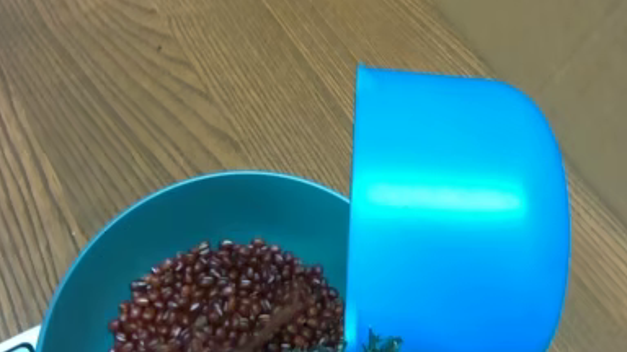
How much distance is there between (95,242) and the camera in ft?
0.77

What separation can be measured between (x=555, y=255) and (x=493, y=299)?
0.049ft

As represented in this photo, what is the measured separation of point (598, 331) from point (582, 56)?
0.22 meters

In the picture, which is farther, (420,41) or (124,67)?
(420,41)

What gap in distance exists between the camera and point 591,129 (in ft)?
1.39

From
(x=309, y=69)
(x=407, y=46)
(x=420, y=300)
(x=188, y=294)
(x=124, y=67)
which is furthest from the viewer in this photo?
(x=407, y=46)

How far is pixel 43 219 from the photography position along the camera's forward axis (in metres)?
0.34

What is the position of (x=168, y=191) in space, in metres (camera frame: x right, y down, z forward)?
(-0.066, 0.007, 0.254)

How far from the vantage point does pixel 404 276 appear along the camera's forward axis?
0.09 metres

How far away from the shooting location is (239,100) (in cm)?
41.7

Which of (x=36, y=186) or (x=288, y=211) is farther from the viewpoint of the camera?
(x=36, y=186)

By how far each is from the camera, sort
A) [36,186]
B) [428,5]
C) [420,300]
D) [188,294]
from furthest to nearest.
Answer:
[428,5]
[36,186]
[188,294]
[420,300]

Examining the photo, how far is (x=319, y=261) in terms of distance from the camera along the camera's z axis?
299 millimetres

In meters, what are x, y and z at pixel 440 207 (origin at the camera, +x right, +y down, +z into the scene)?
(0.023, 0.006, 0.096)

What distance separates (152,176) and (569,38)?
338 mm

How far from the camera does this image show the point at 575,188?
1.433 ft

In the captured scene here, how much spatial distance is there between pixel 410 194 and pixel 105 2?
0.42 meters

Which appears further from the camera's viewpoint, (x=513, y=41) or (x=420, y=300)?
(x=513, y=41)

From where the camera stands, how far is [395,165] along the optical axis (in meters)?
0.10

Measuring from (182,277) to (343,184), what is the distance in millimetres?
155

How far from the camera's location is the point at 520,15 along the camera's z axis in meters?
0.45

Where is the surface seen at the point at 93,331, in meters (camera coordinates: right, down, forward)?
(-0.099, 0.071, 0.249)
